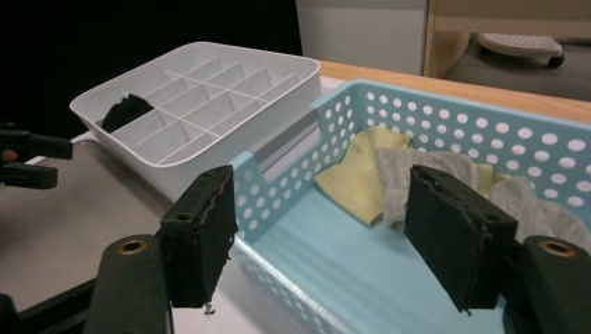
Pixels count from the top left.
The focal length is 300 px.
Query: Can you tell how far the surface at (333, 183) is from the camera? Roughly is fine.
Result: About 31 cm.
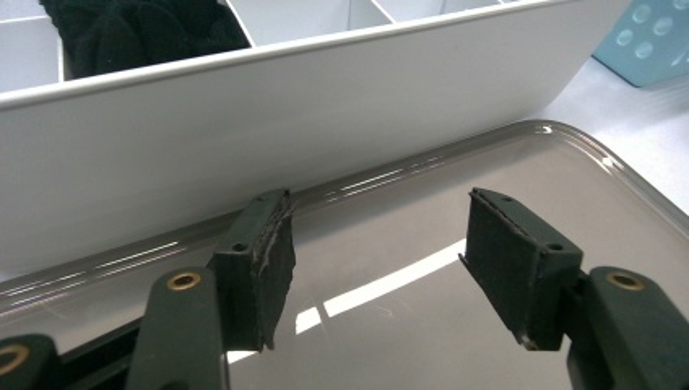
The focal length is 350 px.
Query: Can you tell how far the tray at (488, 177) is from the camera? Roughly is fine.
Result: About 18 cm.
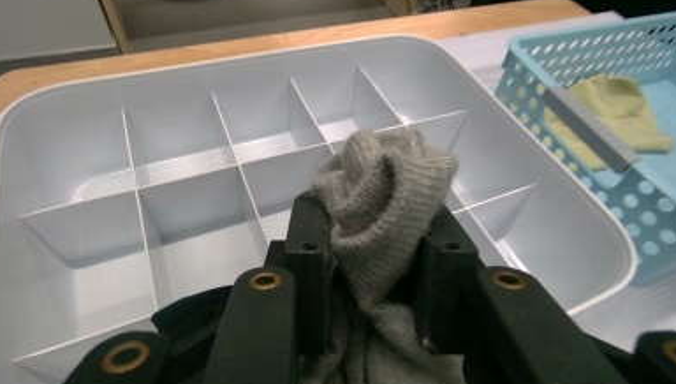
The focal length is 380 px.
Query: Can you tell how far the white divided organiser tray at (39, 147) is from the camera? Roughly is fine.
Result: About 24 cm.
